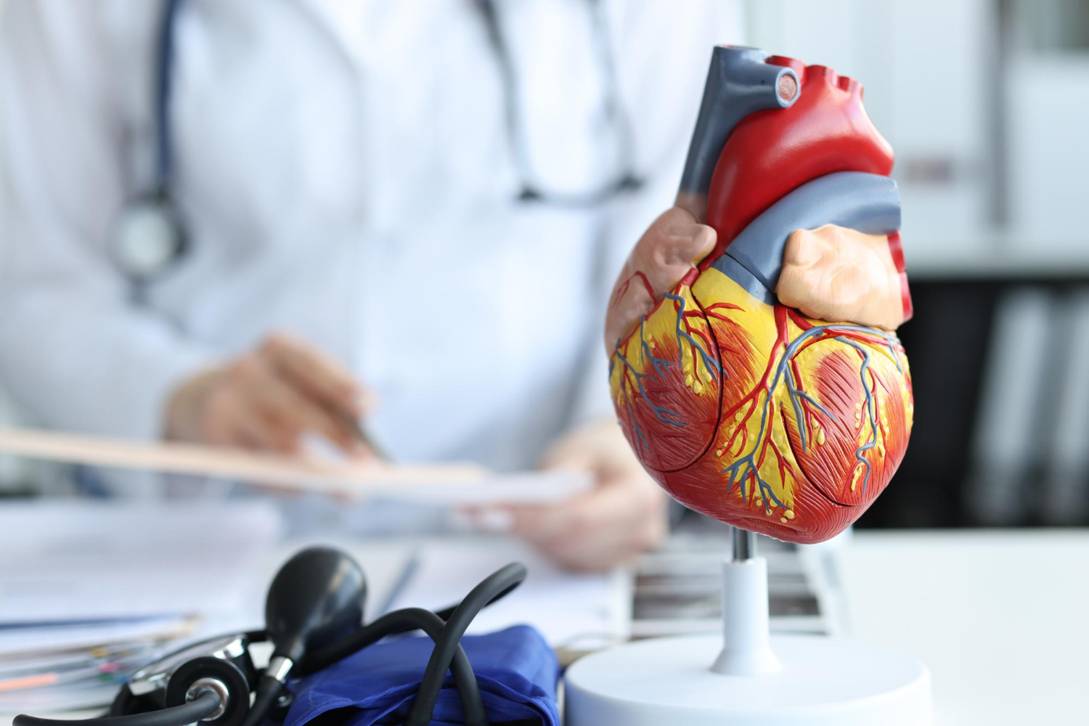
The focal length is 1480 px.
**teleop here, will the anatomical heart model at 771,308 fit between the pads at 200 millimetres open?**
Yes

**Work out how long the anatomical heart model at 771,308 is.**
147 millimetres

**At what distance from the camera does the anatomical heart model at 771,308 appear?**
454 millimetres

